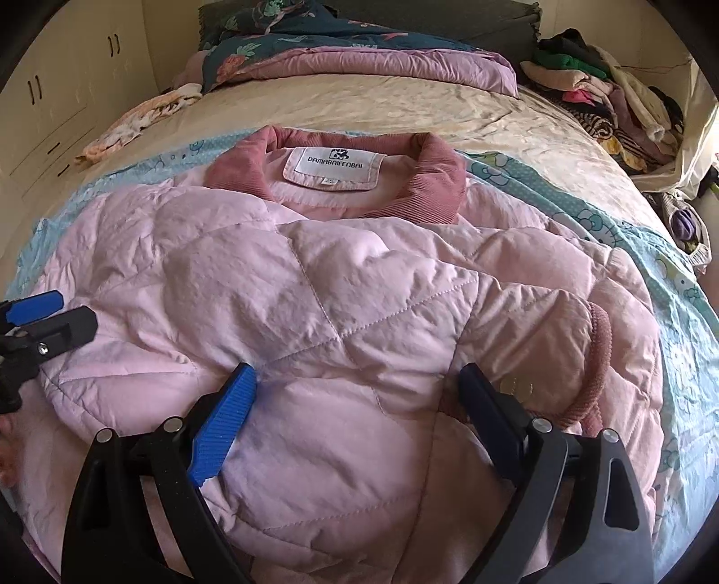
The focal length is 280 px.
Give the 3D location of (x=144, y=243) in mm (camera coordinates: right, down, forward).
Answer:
(-116, -28, 115)

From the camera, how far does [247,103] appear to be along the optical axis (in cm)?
50.8

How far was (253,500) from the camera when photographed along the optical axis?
0.225 ft

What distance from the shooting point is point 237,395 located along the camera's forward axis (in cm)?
8.5

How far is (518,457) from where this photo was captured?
0.186 feet

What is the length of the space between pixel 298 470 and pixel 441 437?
1.98 inches

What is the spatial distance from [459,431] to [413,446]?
0.058 feet

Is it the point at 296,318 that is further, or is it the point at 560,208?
the point at 560,208

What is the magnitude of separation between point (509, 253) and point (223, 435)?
15.4 centimetres

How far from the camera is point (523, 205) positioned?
0.198 metres

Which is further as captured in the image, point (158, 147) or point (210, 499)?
point (158, 147)

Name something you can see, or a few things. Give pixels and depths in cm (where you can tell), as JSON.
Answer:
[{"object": "folded purple quilt", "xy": [387, 68], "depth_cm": 66.2}, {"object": "small floral cloth", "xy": [135, 121]}, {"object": "beige bedspread", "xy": [360, 108], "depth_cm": 42.6}, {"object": "ribbed cuff", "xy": [600, 360]}]

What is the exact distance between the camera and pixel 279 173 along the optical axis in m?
0.228

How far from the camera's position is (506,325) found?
0.319ft

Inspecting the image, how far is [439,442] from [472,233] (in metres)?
0.109

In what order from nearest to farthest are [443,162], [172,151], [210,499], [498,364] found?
[210,499], [498,364], [443,162], [172,151]

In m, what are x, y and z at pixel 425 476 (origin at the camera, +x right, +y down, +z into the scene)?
(0.023, 0.061, 0.076)

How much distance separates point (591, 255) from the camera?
0.137 metres
